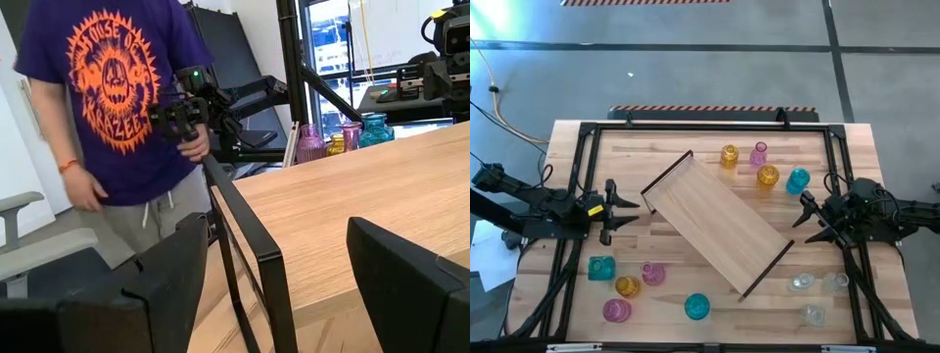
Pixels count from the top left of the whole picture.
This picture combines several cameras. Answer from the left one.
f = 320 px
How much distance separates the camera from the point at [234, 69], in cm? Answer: 328.5 cm
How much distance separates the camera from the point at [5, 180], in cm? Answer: 265.6 cm
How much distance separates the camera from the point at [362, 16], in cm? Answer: 307.3 cm
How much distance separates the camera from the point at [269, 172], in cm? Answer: 32.9 cm
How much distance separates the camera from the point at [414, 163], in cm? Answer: 27.3 cm
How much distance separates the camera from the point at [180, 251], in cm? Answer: 7.9 cm
